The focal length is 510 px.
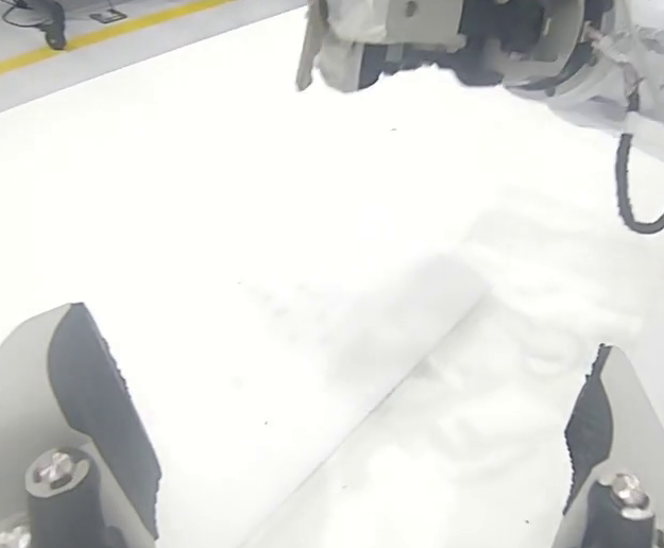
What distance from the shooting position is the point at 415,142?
56.9cm

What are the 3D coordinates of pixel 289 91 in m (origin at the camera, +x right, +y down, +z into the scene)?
(-0.048, -0.208, 0.606)

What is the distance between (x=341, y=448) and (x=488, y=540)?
10.3 centimetres

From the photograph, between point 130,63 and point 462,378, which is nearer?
point 462,378

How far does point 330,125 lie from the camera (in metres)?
0.567

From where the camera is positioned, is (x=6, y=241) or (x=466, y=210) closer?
(x=6, y=241)

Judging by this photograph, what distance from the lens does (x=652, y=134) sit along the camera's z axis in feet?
0.811

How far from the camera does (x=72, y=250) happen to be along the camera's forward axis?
39.5cm

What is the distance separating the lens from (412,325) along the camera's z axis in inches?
15.11

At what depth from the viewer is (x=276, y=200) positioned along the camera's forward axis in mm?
465

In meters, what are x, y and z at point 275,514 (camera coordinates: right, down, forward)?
(-0.032, 0.136, 0.277)

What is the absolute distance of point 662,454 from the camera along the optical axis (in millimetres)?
88

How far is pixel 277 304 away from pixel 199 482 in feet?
0.465

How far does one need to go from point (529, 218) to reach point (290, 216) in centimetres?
23.7

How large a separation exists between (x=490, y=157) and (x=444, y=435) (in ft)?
1.163

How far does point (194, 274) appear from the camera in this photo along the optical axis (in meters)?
0.392

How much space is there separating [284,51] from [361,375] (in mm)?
487

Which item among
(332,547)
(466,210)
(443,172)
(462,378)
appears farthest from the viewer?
(443,172)

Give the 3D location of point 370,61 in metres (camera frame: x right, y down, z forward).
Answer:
(0.015, -0.080, 0.199)

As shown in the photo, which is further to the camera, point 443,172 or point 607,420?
point 443,172

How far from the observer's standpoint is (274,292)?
0.387m

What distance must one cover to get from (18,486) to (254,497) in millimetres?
225

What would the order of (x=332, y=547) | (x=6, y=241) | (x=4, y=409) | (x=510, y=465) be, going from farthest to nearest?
(x=6, y=241) → (x=510, y=465) → (x=332, y=547) → (x=4, y=409)
